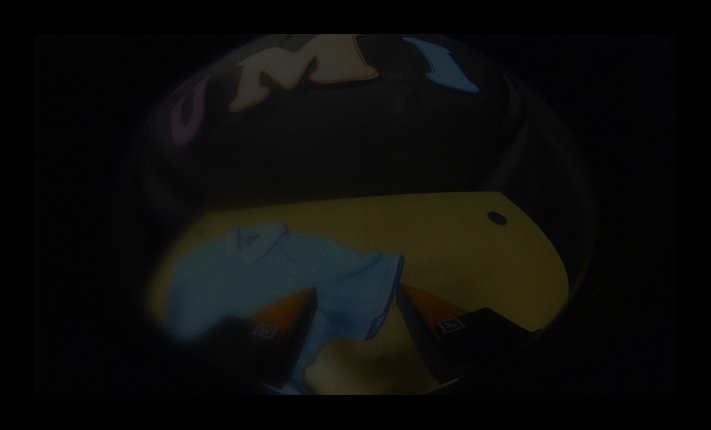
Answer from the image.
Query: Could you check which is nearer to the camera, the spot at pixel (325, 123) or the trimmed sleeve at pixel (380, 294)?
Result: the trimmed sleeve at pixel (380, 294)
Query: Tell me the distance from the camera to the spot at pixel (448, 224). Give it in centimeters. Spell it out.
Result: twenty-eight centimetres
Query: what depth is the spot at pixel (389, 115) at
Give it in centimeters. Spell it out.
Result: twenty-eight centimetres
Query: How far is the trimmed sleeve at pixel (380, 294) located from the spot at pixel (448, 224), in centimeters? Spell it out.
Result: twenty-one centimetres
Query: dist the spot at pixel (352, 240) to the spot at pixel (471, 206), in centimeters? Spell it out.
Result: thirty-two centimetres
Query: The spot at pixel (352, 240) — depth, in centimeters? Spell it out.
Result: twenty-eight centimetres
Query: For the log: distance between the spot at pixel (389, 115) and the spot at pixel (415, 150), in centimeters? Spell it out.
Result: eleven centimetres
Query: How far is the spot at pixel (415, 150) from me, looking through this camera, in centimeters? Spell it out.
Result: thirty-three centimetres
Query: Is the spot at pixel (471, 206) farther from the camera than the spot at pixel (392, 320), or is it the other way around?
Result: the spot at pixel (471, 206)
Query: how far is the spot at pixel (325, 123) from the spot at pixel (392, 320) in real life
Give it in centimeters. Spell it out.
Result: forty-one centimetres
